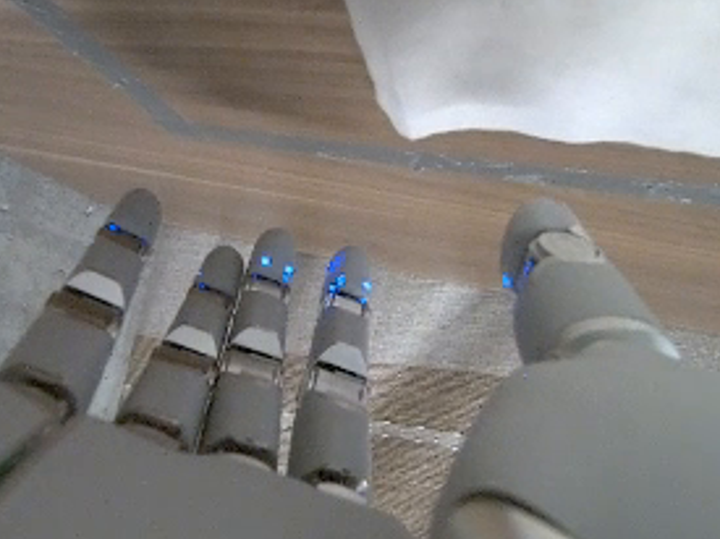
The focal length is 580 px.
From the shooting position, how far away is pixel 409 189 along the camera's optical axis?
0.279 meters

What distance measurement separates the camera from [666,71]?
14.4 centimetres

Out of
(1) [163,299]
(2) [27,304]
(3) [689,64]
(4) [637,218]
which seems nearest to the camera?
(3) [689,64]

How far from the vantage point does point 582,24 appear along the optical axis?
0.446 ft

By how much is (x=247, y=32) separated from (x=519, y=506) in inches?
6.28

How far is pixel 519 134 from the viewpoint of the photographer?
0.200 m

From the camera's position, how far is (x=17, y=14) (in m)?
0.199

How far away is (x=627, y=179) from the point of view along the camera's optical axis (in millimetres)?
213

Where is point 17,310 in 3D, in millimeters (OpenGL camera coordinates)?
(-285, -32, -460)

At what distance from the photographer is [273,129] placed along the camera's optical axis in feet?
0.809

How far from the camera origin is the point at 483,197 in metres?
0.266

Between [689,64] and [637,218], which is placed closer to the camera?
[689,64]

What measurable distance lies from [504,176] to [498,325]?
260 millimetres

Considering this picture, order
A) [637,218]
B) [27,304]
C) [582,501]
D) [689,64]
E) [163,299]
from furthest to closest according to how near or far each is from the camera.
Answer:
[163,299] → [27,304] → [637,218] → [689,64] → [582,501]

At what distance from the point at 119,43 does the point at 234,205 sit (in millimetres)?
199

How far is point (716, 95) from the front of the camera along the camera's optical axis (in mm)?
148

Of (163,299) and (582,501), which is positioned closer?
(582,501)

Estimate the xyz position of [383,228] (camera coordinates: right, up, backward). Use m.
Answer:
(0.013, 0.022, -0.365)

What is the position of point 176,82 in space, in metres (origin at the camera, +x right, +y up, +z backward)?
(-0.070, 0.065, -0.222)

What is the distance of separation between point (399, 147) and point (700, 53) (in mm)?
115

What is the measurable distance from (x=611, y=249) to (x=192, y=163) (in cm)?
22.2

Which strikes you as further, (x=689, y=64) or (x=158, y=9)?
(x=158, y=9)

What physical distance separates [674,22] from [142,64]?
16.8 centimetres
